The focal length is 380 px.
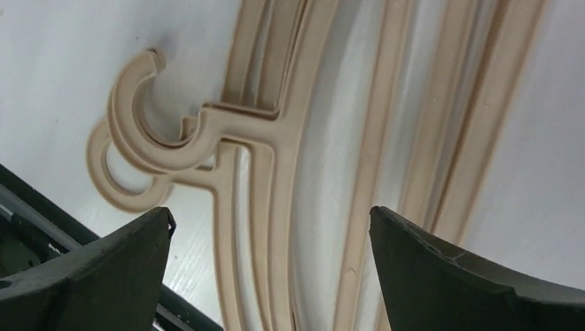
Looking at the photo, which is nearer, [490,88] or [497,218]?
[490,88]

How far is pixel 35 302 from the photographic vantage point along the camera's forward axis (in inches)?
2.44

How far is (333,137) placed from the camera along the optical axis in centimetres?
24.1

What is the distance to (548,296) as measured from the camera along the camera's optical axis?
65 mm

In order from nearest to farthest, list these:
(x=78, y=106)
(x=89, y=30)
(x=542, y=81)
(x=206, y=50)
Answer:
1. (x=542, y=81)
2. (x=206, y=50)
3. (x=89, y=30)
4. (x=78, y=106)

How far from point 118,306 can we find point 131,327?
0.013 meters

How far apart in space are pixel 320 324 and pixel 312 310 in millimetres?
12

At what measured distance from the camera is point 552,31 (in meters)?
0.196

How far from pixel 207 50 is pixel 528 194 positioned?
0.692 ft

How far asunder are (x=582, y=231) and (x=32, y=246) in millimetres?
427

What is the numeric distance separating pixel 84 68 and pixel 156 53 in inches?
3.19

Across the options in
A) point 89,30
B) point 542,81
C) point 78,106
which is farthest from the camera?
point 78,106

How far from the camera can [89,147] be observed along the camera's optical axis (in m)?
0.297

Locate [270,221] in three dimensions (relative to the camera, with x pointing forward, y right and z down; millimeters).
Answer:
(269, -16, 40)

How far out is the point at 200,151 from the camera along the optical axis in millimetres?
249

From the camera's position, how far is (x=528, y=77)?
20.4 cm

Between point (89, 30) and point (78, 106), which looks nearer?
point (89, 30)

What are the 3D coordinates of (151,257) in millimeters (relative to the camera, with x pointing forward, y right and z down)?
(122, -46, 30)

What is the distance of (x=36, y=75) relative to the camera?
0.296 metres

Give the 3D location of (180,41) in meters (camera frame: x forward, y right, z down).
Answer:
(0.253, -0.075, -0.083)

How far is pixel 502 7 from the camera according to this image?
0.194 meters

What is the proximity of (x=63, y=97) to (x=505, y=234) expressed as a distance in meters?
0.328

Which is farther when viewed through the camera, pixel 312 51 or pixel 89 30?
pixel 89 30
